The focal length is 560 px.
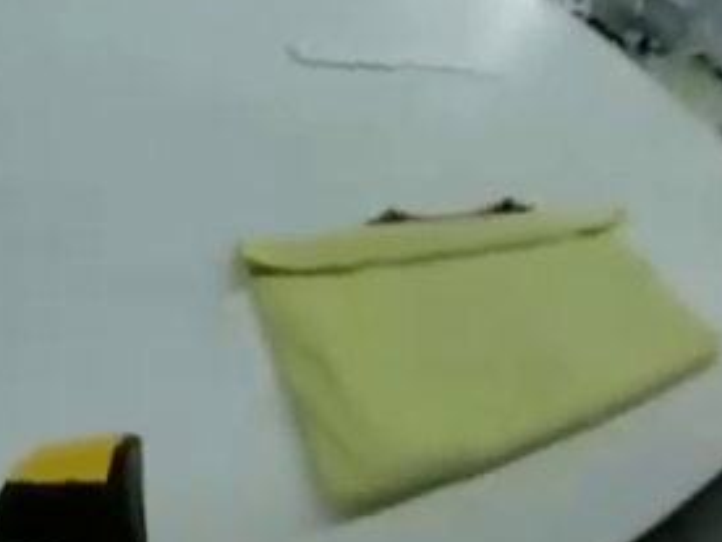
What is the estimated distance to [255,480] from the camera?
278mm

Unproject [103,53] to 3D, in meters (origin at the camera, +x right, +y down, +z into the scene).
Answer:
(-0.291, -0.222, 0.527)

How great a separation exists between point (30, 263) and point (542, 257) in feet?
1.330

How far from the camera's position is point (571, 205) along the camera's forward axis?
53.5 centimetres

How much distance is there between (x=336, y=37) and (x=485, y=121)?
231 millimetres

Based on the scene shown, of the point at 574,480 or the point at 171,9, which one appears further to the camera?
the point at 171,9

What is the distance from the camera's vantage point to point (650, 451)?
13.24 inches

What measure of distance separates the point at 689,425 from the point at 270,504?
1.005ft

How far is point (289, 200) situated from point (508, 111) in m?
0.350

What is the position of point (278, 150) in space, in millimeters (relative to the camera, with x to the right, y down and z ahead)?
(-75, -105, 482)

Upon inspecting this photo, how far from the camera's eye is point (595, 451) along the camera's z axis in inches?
13.06

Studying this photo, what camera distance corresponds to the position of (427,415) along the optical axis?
1.074ft

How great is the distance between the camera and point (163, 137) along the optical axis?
0.456m

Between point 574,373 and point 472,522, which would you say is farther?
point 574,373

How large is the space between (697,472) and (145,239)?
1.398ft

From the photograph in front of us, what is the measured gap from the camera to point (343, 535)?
0.877 ft

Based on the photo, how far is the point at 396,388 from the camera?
0.336 metres

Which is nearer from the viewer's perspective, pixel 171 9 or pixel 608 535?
pixel 608 535

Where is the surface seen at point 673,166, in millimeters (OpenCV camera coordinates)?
(431, -141, 673)

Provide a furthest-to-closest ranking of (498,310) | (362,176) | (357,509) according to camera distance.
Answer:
(362,176)
(498,310)
(357,509)

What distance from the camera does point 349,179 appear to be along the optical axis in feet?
1.567

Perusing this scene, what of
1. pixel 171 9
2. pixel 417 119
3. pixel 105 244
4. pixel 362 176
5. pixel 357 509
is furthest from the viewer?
pixel 171 9

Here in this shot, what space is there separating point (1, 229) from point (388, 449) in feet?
1.005
